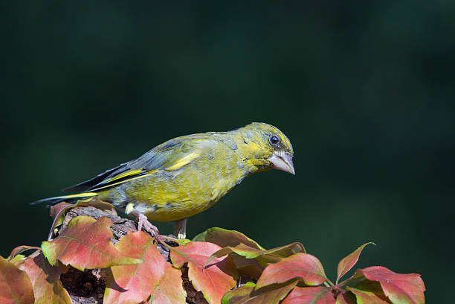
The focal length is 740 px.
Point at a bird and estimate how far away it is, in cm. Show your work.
Position in the image: (186, 173)
Opposite edges: (32, 203), (291, 144)
Size in the image = √((291 − 32)² + (203 − 144)²) = 266 px
True size ≈ 14.3 cm
Distance from the camera = focal length × true size ÷ size in the image = 740 × 14.3 ÷ 266 = 39.8 cm
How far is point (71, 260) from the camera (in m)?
0.25
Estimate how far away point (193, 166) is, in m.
0.39
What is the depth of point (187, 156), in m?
0.40
